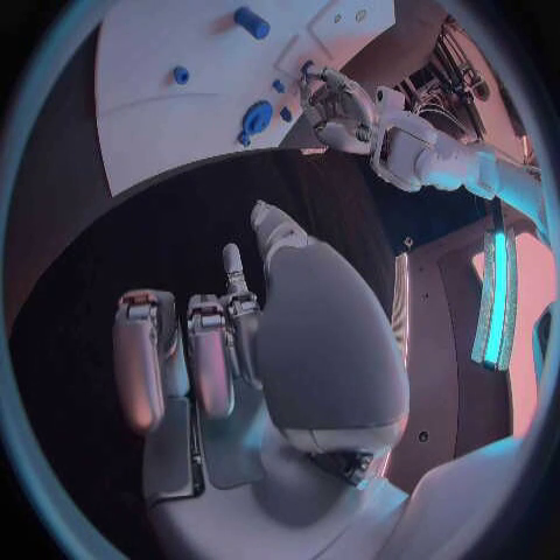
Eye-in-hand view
Operator: What's the camera's distance to the point at (x=253, y=148), in cm?
Robot: ~31.3 centimeters
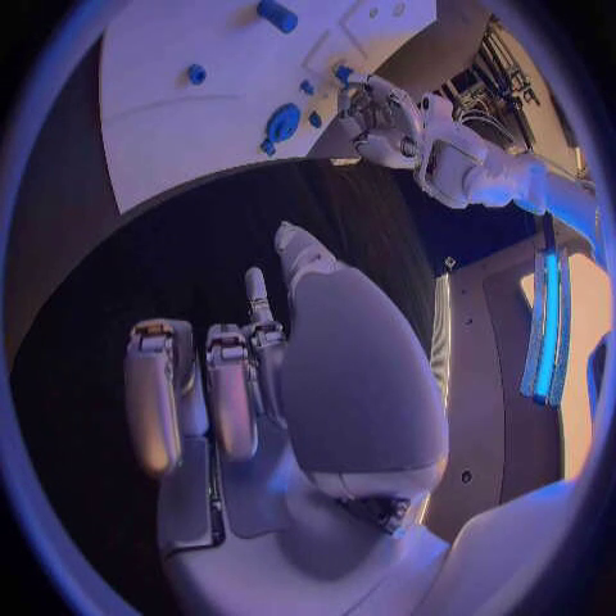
Operator: What's the camera's distance to the point at (x=317, y=125), in cm?
Robot: ~24.5 centimeters
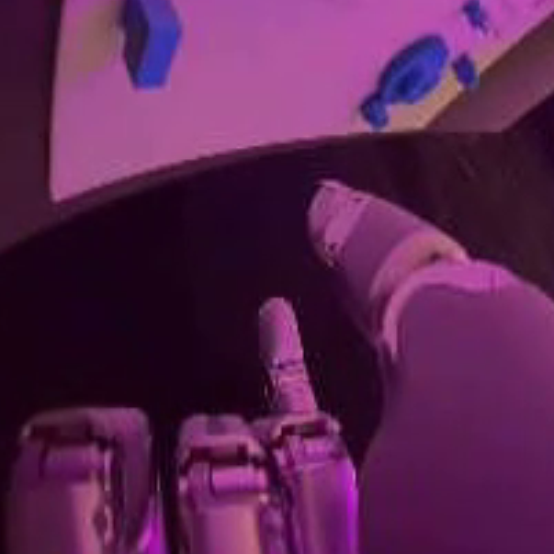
Operator: What's the camera's distance to the point at (x=265, y=17), in cm?
Robot: ~16.5 centimeters
